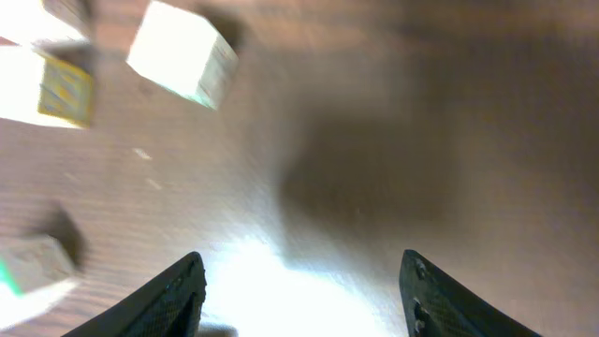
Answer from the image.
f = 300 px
How deep is the whitish block at pixel (182,54) relative to the fingertips, in the gripper's pointing direction in inches?
The along-axis distance from the fingertips to the whitish block at pixel (182,54) works out to 2.5 in.
How far do I need to slide sideways to line up with the whitish block at pixel (182,54) in inches?
Measured left/right from the fingertips, the whitish block at pixel (182,54) sits 1.9 in to the left.
